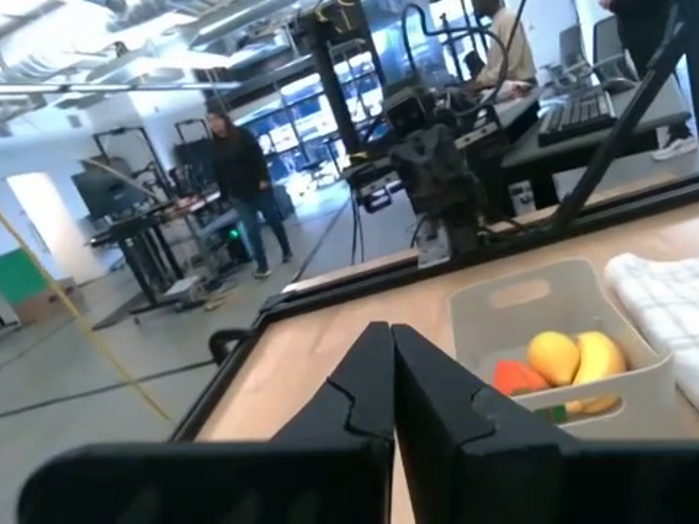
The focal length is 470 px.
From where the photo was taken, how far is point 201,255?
14.941 ft

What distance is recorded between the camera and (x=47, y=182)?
5.242 m

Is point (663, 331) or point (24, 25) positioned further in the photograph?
point (24, 25)

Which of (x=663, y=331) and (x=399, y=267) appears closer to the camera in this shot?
(x=663, y=331)

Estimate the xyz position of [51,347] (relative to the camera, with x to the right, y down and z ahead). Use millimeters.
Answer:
(-3069, 879, 4829)

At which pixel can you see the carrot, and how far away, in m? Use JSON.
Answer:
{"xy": [517, 377], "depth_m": 0.393}

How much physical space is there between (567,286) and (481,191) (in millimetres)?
269

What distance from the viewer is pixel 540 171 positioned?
1013mm

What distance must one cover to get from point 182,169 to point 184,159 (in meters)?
0.256

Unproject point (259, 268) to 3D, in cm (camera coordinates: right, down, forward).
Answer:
(-84.7, 6.3, 447.6)

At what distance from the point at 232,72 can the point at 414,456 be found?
5651 mm

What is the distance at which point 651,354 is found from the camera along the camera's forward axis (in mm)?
330

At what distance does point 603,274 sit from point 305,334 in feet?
1.371

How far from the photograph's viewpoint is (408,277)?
2.479ft

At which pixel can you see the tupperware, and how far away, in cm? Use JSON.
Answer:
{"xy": [640, 382], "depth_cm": 28.2}

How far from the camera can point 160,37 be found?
496.0 centimetres

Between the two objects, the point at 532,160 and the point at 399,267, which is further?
the point at 532,160

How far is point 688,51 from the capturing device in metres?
0.602

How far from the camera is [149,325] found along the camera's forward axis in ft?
13.855
